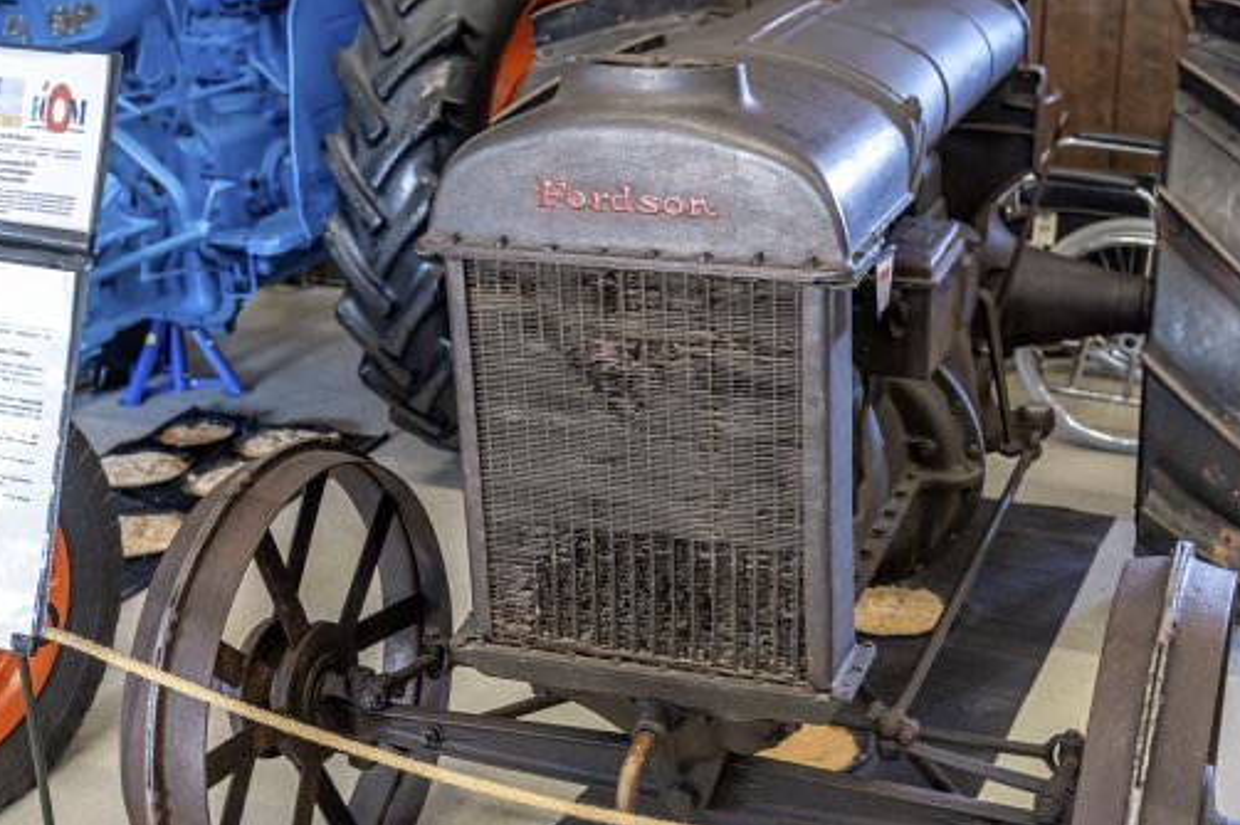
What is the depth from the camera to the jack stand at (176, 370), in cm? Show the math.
Edge pixels: (120, 401), (246, 388)
Actual span across the line of sight ≈ 35.2 cm
Span in the image = √((246 - 120)² + (401 - 388)²) = 127 px
Focal length ≈ 1840 px
Depth = focal length × actual span / span in the image = 1840 × 35.2 / 127 = 510.0 cm
